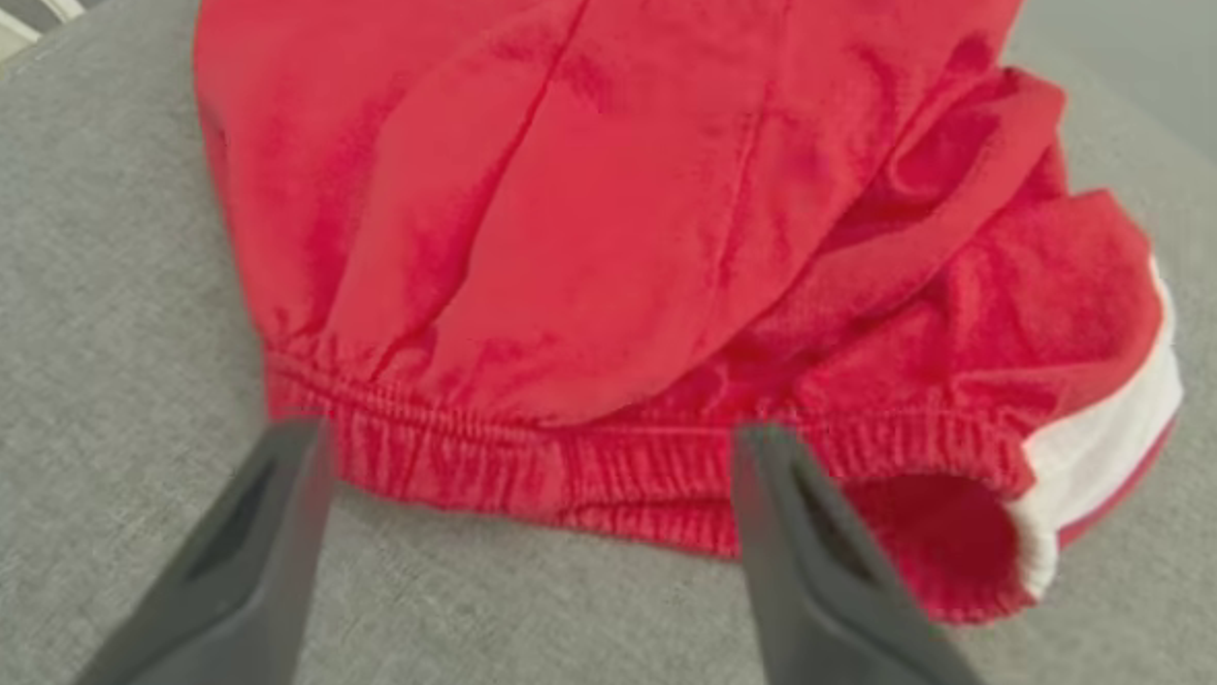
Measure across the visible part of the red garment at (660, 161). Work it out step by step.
Physical size ~ 20.1 cm
Endpoints: (196, 60), (1153, 270)
Size in pixels = sqrt((1153 - 196)**2 + (270 - 60)**2) = 980 px
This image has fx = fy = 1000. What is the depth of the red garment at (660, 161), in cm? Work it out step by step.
Distance from the camera = focal length * physical size / size in pixels = 1000 * 20.1 / 980 = 20.5 cm
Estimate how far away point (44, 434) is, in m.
0.18
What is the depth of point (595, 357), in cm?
17.4
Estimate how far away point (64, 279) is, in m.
0.20
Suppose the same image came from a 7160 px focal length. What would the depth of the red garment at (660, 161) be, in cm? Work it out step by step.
Distance from the camera = focal length * physical size / size in pixels = 7160 * 20.1 / 980 = 146.9 cm
